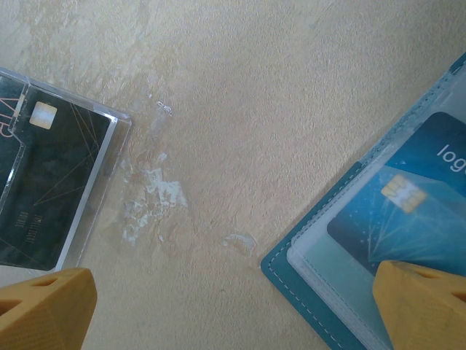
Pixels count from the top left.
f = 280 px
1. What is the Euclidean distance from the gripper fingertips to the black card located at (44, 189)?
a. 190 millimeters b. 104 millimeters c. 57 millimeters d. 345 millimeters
b
